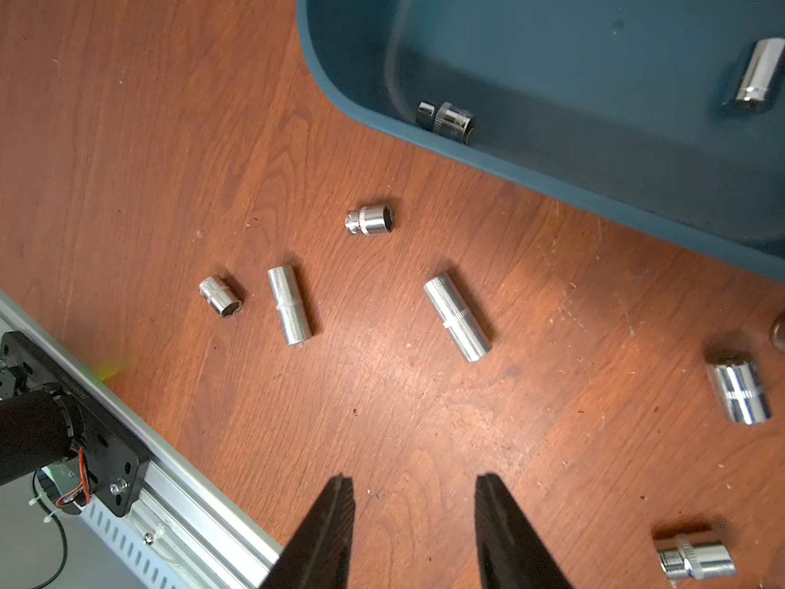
If we only count the gripper's forward direction, how far is the slim socket at (286, 292) from the fingertips?
Answer:
around 13.8 cm
Which way is the slim socket at (286, 292), left or right of the gripper jaws?
Answer:
left
Looking at the image, is the chrome socket at (213, 289) situated on the gripper's left or right?
Answer:
left
